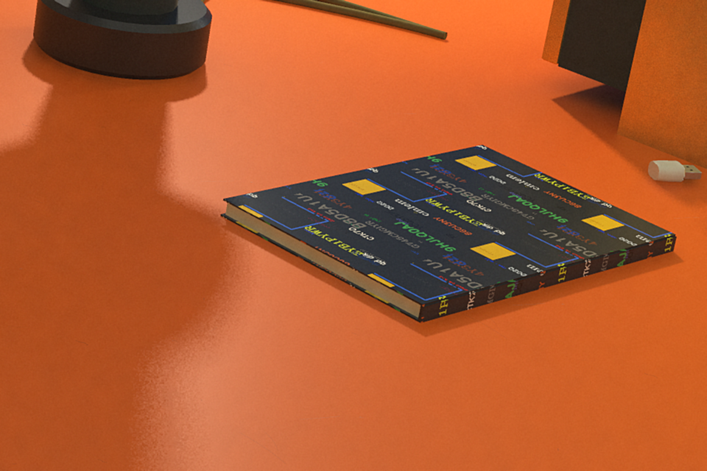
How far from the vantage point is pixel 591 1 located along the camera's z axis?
149.4cm

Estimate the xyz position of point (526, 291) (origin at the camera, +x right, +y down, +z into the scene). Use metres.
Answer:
(0.089, 0.029, 1.200)

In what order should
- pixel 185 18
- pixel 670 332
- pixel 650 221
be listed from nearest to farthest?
pixel 670 332
pixel 650 221
pixel 185 18

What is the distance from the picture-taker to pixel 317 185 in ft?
4.156

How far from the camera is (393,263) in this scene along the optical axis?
3.874 feet

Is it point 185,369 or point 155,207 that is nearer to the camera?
point 185,369

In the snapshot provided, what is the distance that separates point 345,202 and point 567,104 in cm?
30.3

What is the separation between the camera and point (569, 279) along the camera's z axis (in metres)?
1.225

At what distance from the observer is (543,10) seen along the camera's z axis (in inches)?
67.18

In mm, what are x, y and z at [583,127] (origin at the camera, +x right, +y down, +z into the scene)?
(144, -68, 1468)

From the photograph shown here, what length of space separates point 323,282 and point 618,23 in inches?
15.66

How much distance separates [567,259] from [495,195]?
87mm

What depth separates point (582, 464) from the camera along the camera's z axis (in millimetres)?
1029

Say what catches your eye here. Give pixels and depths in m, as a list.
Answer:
- USB stick (672, 171): 1.394 m

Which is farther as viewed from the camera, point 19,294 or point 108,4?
point 108,4

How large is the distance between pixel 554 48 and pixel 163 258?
43.9 centimetres

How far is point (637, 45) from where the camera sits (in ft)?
4.745

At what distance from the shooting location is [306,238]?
1.193m
